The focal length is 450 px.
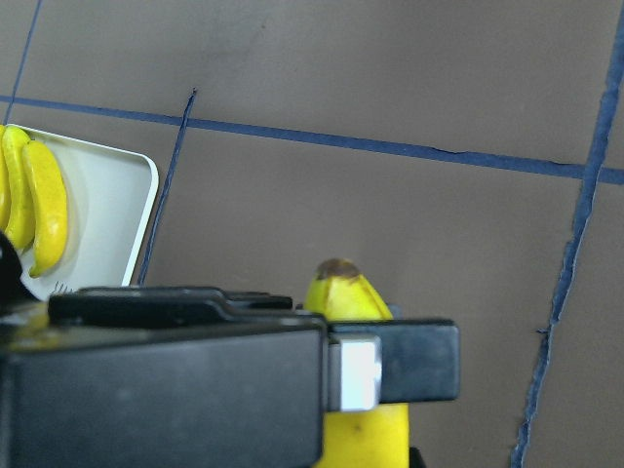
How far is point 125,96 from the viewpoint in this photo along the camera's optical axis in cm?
56.4

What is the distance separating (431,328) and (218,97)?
43.0 centimetres

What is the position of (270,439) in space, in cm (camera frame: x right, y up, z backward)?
(-0.8, -4.0, -8.8)

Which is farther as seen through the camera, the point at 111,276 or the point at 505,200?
the point at 111,276

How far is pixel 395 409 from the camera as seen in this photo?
0.399 ft

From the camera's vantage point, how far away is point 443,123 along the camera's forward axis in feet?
1.17

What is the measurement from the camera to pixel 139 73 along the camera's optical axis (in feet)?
1.83

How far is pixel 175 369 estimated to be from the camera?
85 millimetres

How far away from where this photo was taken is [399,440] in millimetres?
121

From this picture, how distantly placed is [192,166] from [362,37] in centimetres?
21.9

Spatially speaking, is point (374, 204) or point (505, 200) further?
point (374, 204)

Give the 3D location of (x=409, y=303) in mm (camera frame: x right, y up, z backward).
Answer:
(74, -55, -348)

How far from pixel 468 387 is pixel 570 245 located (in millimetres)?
120

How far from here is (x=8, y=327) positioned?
0.10 meters

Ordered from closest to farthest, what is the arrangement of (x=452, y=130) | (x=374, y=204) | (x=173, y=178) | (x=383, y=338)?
(x=383, y=338) → (x=452, y=130) → (x=374, y=204) → (x=173, y=178)

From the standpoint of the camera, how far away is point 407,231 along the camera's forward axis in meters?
0.36

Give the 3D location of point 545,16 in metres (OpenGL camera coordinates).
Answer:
(0.171, 0.159, -0.330)

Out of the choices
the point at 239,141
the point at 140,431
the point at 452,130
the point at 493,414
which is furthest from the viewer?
the point at 239,141

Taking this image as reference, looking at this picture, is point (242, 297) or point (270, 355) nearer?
point (270, 355)

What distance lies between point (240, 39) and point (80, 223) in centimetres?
30.3

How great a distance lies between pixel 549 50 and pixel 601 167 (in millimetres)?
95

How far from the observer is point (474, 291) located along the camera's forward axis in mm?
327

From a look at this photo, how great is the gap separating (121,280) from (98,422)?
0.47 m
